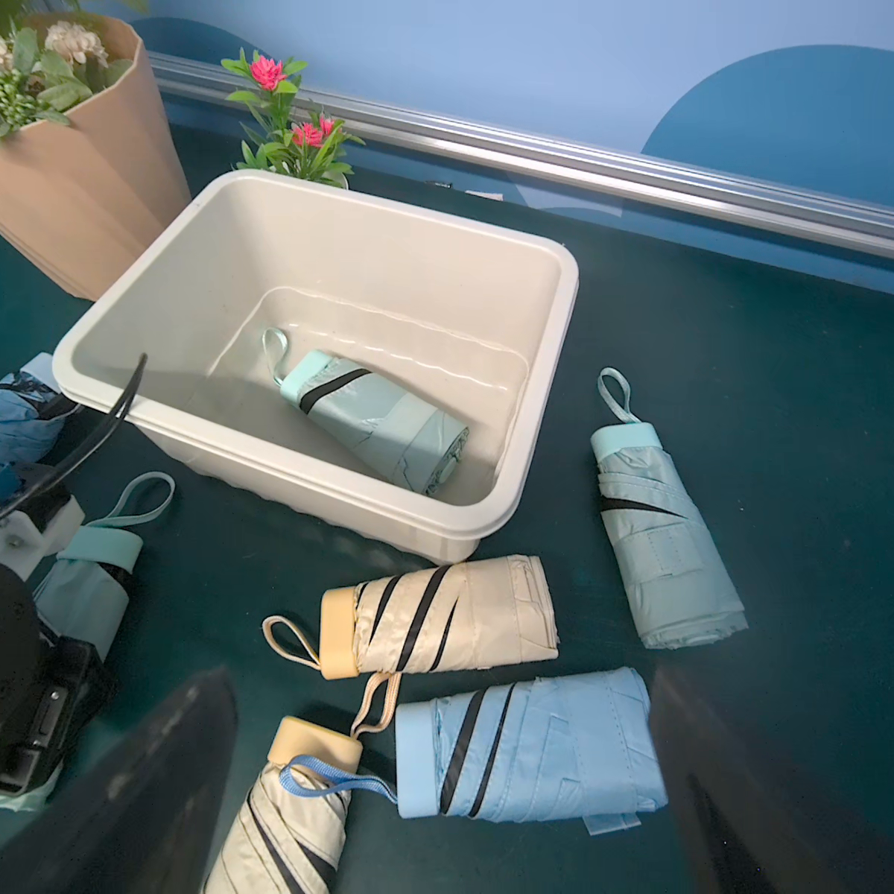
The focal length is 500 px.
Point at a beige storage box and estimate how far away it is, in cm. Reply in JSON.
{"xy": [563, 311], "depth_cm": 34.0}
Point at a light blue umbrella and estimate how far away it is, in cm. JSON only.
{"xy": [533, 743], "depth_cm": 30.6}
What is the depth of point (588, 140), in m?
0.51
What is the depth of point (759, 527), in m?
0.41
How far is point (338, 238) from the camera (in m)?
0.41
